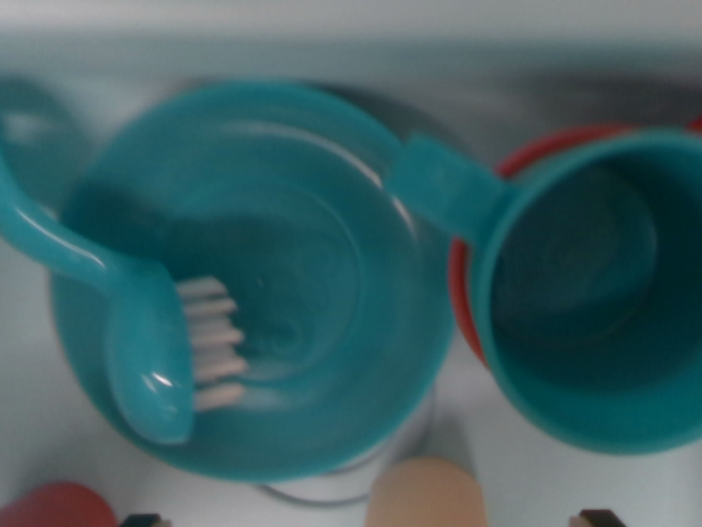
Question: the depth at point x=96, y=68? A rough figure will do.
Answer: 0.19 meters

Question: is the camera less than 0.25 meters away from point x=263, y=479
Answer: yes

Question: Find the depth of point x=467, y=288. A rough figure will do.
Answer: 0.15 meters

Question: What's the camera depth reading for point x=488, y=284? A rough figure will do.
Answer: 0.13 meters

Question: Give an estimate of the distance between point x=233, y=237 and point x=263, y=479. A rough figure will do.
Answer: 0.06 meters

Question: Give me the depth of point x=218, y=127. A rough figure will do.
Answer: 0.19 meters

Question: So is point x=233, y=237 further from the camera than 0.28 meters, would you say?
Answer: no

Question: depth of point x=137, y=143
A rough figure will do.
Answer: 0.19 meters

